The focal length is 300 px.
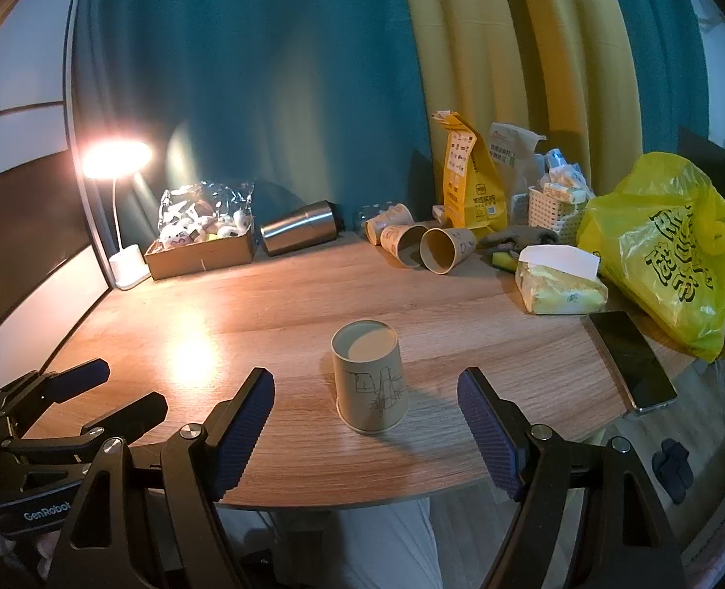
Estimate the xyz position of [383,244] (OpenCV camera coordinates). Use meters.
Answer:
(0.038, -0.093, 0.552)

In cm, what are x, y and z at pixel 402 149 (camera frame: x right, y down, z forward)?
(9.3, -33.8, 64.0)

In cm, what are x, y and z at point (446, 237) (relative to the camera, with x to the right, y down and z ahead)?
(13.8, -9.3, 47.2)

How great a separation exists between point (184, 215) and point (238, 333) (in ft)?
1.18

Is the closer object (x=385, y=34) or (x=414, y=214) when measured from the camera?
(x=385, y=34)

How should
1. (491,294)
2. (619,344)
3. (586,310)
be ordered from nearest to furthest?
(619,344) < (586,310) < (491,294)

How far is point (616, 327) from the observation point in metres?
0.29

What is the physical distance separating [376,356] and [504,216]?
43.0 cm

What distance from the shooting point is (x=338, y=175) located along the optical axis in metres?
0.64

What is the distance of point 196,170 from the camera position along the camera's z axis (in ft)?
1.87

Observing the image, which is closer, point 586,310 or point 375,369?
point 375,369

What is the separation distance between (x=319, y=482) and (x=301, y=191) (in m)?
0.62

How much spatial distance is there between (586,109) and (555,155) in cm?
20.1

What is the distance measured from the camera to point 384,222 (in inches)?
22.80

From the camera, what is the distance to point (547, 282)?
0.33 m

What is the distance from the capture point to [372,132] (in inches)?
23.77

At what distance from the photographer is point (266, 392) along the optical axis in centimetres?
10.9

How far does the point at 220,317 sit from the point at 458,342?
13.63 inches

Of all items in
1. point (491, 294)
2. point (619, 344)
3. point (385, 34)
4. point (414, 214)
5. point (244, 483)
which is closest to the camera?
point (244, 483)

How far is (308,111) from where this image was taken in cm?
55.9

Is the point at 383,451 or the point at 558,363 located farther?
the point at 558,363

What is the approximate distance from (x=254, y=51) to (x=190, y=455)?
714 mm

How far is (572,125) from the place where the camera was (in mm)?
476
